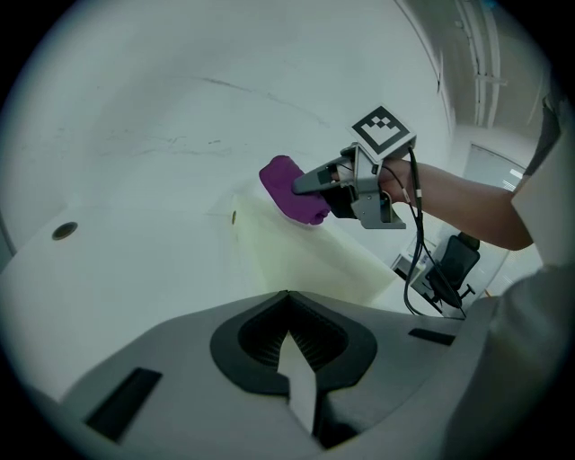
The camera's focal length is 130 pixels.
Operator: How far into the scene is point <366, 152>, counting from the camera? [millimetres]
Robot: 135
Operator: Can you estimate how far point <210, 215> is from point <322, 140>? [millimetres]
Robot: 375
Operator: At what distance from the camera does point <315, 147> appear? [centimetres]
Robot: 35.3
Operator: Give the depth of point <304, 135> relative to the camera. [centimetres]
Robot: 32.1
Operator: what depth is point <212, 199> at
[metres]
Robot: 0.309
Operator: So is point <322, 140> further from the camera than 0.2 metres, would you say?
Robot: Yes.
